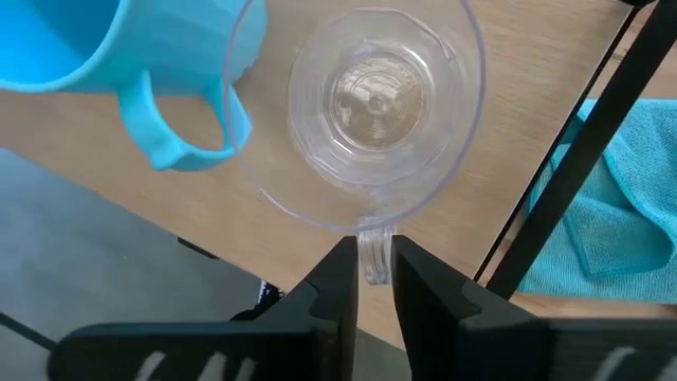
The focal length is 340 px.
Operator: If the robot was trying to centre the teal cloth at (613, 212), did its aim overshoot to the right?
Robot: no
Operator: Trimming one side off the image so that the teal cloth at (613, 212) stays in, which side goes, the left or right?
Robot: left
